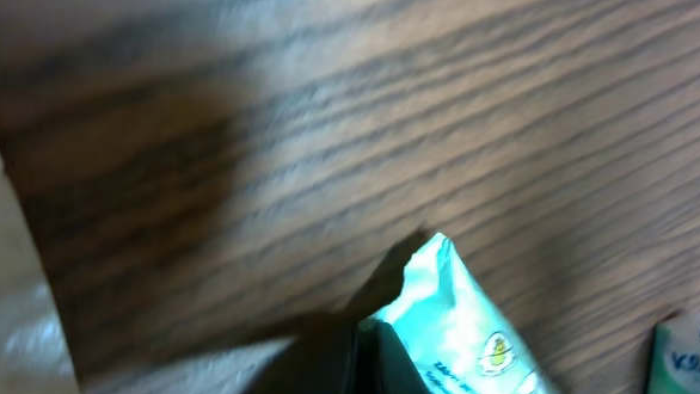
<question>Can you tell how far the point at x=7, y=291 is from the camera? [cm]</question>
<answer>6.5 cm</answer>
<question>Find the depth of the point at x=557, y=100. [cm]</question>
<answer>11.2 cm</answer>
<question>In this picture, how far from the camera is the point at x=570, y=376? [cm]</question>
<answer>15.1 cm</answer>
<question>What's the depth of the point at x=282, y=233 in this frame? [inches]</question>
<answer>3.5 in</answer>
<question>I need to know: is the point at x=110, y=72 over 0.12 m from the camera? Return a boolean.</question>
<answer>false</answer>
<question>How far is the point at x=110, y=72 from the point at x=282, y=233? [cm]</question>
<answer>4.5 cm</answer>
